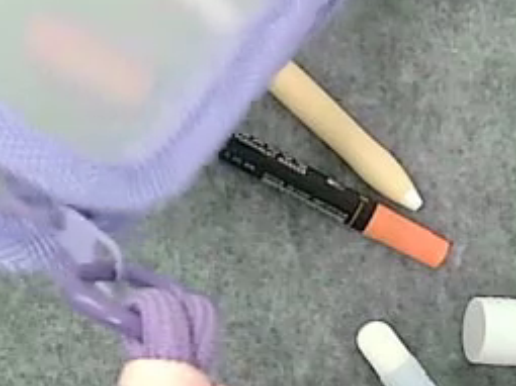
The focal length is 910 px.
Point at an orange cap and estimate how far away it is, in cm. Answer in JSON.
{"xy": [395, 231], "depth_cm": 26.9}
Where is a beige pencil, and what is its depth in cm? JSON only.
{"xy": [296, 89], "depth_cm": 27.2}
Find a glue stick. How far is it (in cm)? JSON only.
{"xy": [504, 332], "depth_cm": 25.8}
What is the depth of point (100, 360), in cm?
26.7
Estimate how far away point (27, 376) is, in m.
0.27
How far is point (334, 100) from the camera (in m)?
0.28
